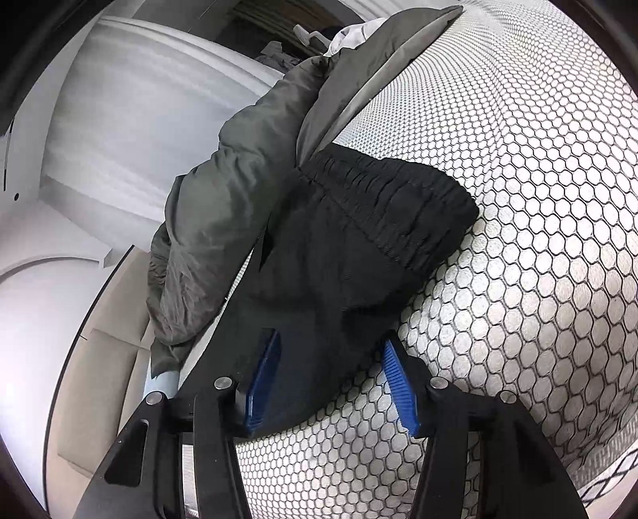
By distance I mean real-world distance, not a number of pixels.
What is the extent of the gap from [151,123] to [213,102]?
49.6 centimetres

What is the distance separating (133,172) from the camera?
4.408 feet

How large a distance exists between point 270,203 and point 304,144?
0.159 meters

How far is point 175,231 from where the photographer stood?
61.7 centimetres

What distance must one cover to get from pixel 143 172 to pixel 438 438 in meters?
2.118

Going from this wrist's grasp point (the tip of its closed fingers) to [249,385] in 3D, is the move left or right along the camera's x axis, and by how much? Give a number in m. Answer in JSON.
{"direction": "left", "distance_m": 0.029}

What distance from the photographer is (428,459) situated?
0.046m

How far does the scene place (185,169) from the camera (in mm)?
1489

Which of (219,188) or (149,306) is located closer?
(219,188)

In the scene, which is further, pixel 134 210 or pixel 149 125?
pixel 134 210

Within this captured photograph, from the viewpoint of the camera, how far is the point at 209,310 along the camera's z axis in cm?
69.1

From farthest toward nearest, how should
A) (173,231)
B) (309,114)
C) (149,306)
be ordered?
(149,306), (173,231), (309,114)

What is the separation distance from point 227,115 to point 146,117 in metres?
0.643

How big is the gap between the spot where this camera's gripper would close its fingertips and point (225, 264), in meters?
0.558

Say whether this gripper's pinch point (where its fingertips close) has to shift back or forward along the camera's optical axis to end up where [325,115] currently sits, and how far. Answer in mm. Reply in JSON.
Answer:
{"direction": "forward", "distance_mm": 324}

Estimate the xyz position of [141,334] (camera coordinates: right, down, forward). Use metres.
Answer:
(-1.230, 0.420, 1.236)

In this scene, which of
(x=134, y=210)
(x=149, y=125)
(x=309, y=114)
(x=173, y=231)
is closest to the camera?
(x=309, y=114)

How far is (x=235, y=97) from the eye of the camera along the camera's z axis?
4.254 ft

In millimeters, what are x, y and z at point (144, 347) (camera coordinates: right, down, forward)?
(-1170, 488, 1193)

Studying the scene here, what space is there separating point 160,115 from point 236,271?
1.554 meters

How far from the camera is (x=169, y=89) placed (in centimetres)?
109.0

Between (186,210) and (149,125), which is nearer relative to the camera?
(186,210)

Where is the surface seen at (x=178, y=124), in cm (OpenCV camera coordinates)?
(-106.8, -103.3, 127.9)

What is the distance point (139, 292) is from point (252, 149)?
1612mm

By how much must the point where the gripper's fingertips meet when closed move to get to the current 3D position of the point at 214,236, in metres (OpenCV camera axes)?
(-0.286, -0.120, 0.437)

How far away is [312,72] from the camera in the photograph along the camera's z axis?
518 millimetres

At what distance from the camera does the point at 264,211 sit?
1.825 ft
